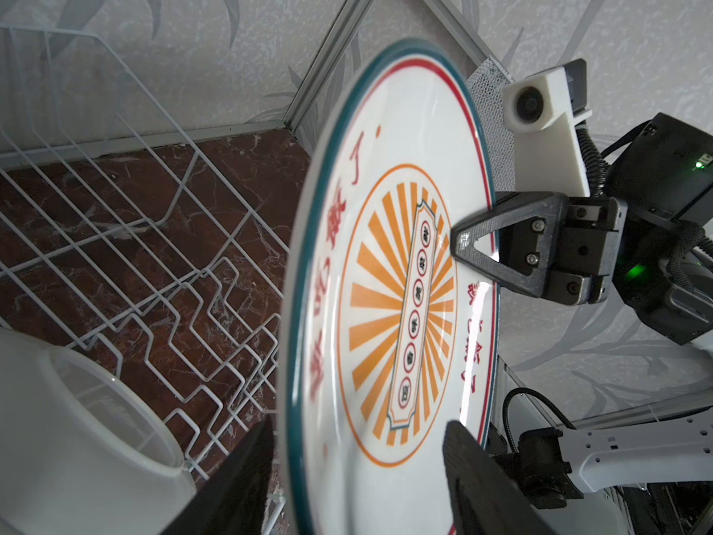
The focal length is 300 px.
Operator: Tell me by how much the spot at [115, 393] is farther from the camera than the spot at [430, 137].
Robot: 0.093 metres
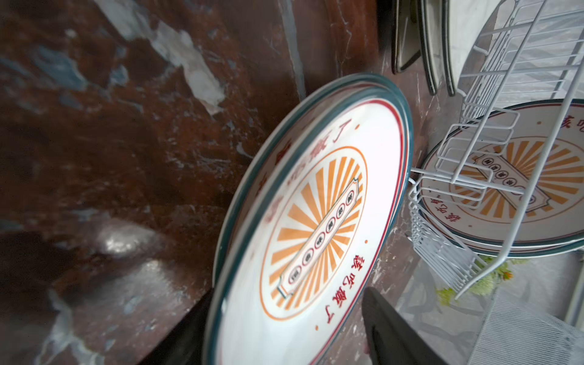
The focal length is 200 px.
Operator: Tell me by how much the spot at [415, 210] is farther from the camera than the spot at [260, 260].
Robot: 0.219 metres
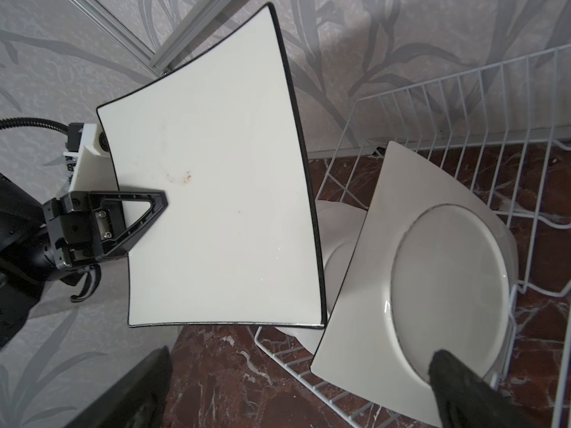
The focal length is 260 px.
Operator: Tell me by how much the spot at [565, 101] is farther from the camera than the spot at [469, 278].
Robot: 0.093 metres
